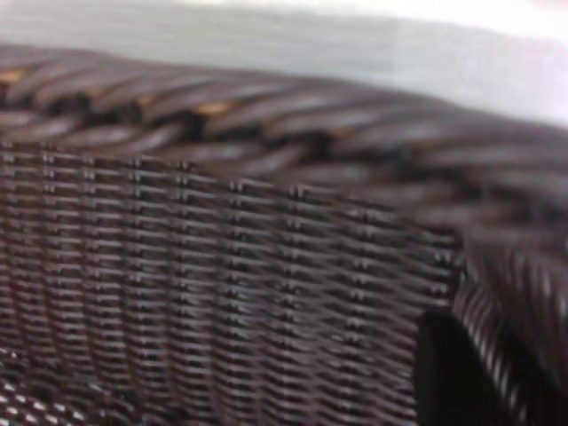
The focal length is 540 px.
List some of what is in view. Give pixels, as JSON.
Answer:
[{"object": "wicker wall", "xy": [221, 293]}]

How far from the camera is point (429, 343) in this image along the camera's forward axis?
11.2 centimetres

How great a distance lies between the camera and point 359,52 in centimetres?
16.8

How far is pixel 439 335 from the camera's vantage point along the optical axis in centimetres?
11.2
